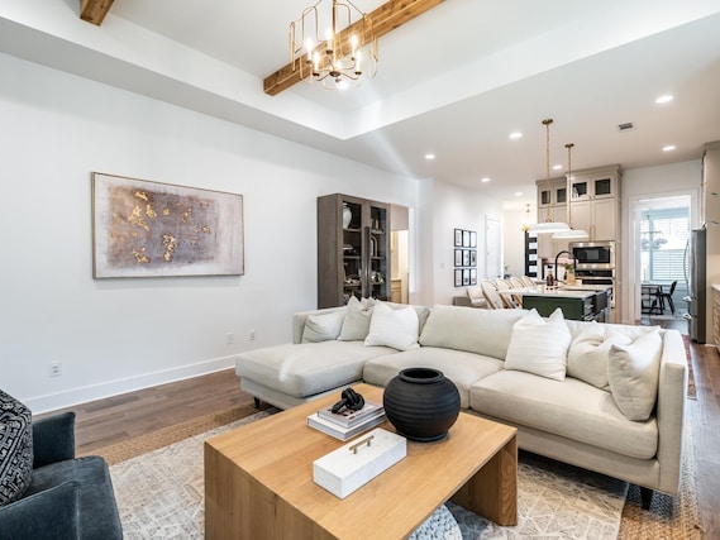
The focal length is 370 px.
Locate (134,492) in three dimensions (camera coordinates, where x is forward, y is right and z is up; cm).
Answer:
(199, -116, -115)

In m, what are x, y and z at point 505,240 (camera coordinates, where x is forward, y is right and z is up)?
(11.07, 4.40, 0.88)

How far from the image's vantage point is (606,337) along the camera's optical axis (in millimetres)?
2257

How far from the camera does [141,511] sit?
6.02 feet

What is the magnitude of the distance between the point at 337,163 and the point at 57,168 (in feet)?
10.7

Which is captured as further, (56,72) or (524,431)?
(56,72)

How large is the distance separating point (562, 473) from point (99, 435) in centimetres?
301

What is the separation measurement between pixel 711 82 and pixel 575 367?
10.3 ft

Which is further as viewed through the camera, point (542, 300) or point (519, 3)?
point (542, 300)

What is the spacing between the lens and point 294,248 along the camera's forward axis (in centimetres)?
494

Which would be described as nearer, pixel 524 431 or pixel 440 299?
pixel 524 431

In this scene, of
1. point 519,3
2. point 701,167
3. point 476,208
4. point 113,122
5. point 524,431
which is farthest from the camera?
point 476,208

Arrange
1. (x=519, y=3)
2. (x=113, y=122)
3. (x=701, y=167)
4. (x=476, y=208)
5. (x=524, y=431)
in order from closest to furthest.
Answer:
(x=524, y=431)
(x=519, y=3)
(x=113, y=122)
(x=701, y=167)
(x=476, y=208)

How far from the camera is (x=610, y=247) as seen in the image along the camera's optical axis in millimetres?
6169

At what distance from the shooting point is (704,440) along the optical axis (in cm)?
237

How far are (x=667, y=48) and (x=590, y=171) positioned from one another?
3.87m

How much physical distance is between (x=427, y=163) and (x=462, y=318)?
359 centimetres

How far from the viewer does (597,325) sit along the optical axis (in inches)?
96.2

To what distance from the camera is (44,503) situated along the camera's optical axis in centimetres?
95

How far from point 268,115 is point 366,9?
1.66 m

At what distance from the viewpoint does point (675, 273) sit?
28.9 ft

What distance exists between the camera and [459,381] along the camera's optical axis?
2320 millimetres

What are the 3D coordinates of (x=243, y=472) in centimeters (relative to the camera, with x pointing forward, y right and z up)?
(138, -42, -74)
